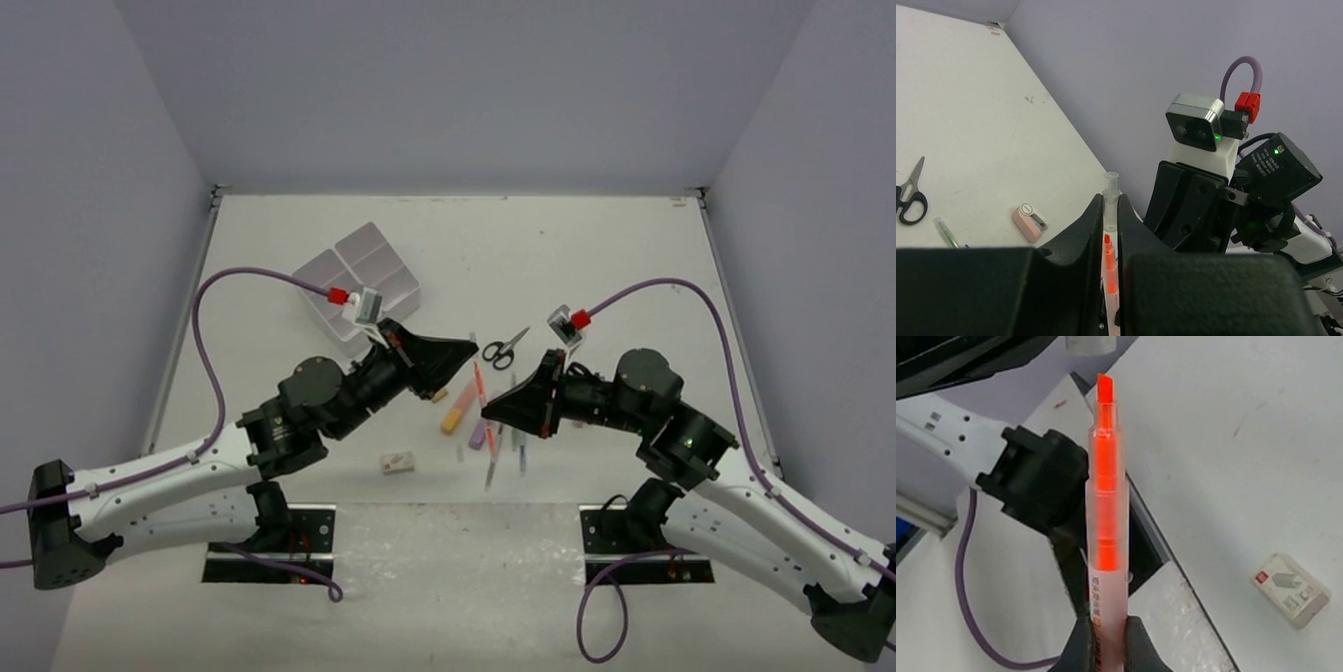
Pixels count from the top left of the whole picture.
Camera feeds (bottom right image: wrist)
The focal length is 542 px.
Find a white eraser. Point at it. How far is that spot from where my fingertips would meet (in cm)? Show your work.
Where the fingertips would meet: at (1112, 616), depth ≈ 14.9 cm
White eraser: at (1293, 588), depth ≈ 39.2 cm
Ahead = object depth − fingertip depth = 39.2 − 14.9 = 24.3 cm
Right of the fingertips ≈ 12.9 cm
Down from the fingertips ≈ 0.9 cm
Total distance = √(ahead² + right² + down²) = √(24.3² + 12.9² + 0.9²) = 27.5 cm
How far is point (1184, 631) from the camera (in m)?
0.456
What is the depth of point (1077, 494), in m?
0.496
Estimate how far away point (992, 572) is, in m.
0.708
